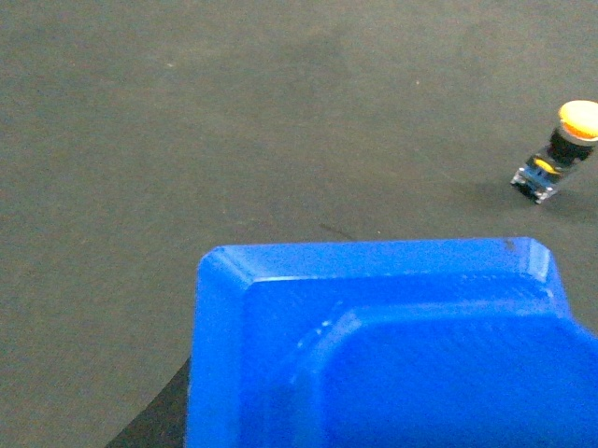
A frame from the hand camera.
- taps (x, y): not visible
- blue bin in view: true
